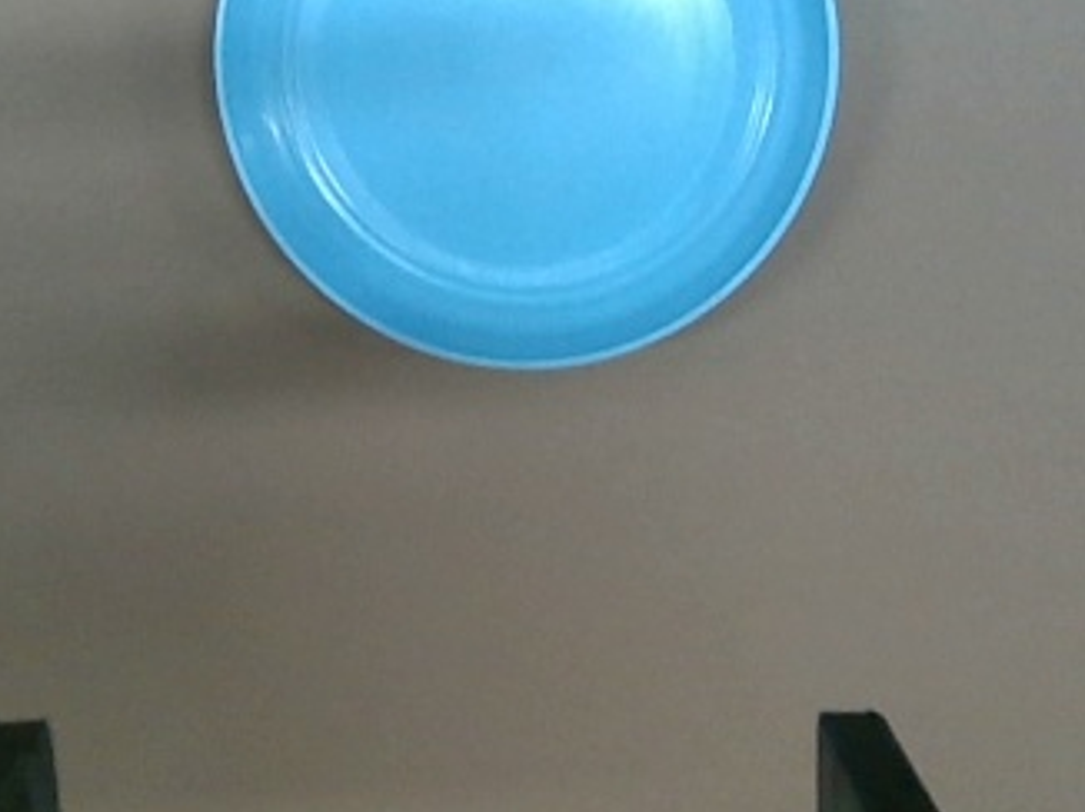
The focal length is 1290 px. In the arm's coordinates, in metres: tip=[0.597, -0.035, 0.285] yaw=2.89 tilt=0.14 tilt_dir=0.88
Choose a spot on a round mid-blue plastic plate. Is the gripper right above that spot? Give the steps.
Round mid-blue plastic plate: pixel (530, 18)
Spot straight below the gripper: (532, 244)
Error right in the image ≈ 0.000 m
Error up in the image ≈ 0.075 m
Image right, in the arm's axes = (cos(yaw), sin(yaw)) = (cos(2.89), sin(2.89)) = (-0.969, 0.249)
Image up, in the arm's axes = (-sin(yaw), cos(yaw)) = (-0.249, -0.969)
Move = error right × image right + error up × image up = 0.000 × (-0.969, 0.249) + 0.075 × (-0.249, -0.969) = (-0.019, -0.073) m
New position = tip + move = (0.597, -0.035) + (-0.019, -0.073) = (0.578, -0.108) m
Distance to move = √((-0.019)² + (-0.073)²) = 0.075 m
Lined up (within 0.02 m)? 0.075 ≥ 0.02, so no
